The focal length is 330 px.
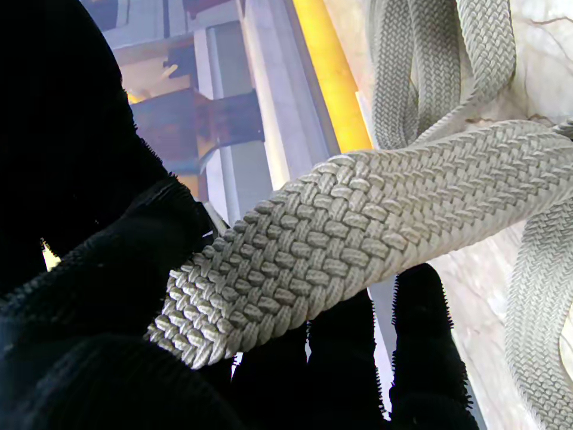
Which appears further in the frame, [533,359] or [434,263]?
[434,263]

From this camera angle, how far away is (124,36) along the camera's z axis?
694mm

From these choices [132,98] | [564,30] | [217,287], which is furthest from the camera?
[132,98]

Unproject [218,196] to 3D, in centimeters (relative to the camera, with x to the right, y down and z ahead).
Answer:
(-10.7, -2.8, 50.6)

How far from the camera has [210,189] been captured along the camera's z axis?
20.15 inches

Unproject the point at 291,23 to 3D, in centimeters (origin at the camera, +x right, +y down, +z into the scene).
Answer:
(0.9, -38.2, 66.6)

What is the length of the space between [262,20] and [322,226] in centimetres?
71.3

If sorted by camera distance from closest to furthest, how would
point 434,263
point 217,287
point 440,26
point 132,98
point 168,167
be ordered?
1. point 217,287
2. point 440,26
3. point 434,263
4. point 168,167
5. point 132,98

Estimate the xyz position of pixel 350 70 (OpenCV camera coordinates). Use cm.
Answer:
(11.3, -25.9, 60.3)

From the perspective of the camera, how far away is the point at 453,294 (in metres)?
0.378

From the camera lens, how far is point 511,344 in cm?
22.7

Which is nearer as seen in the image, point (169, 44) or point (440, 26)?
point (440, 26)

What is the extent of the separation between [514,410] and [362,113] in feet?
1.459

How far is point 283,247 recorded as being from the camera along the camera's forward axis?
8.9cm

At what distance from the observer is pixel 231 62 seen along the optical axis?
2.069 feet

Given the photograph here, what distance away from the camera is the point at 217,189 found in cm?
51.1

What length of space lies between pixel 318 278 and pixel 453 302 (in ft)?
1.192

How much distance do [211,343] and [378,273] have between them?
0.163ft

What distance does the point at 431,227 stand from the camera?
0.096 m

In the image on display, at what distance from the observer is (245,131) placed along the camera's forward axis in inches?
21.94

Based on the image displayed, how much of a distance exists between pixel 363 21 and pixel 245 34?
0.284 m

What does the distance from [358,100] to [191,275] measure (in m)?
0.549

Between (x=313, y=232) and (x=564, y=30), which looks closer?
(x=313, y=232)
